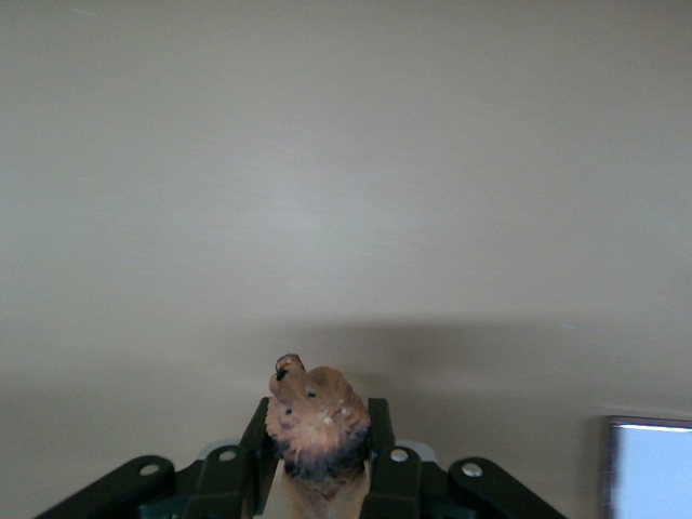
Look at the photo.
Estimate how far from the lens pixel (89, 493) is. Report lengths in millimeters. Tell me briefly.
99 millimetres, roughly.

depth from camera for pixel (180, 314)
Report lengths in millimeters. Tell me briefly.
277 millimetres, roughly.

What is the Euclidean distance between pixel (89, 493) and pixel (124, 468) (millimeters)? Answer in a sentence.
That's roughly 11 millimetres.

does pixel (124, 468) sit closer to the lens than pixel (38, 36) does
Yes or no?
yes

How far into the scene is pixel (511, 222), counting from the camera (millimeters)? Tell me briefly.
Looks like 270 millimetres.

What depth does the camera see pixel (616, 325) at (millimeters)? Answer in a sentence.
It's 267 millimetres away.

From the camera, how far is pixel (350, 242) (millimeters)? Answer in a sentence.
I'd estimate 273 millimetres.

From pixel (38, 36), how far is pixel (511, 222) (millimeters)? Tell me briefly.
Roughly 341 millimetres in a straight line.

